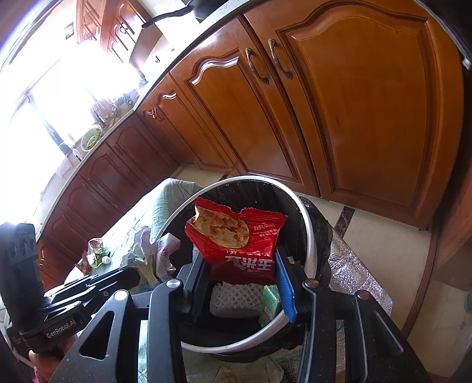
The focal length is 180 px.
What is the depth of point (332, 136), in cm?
40.9
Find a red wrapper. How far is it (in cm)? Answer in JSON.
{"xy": [236, 244], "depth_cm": 10.7}
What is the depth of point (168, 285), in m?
0.075
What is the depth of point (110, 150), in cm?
115.2
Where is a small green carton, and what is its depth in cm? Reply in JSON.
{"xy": [271, 306], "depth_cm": 18.0}
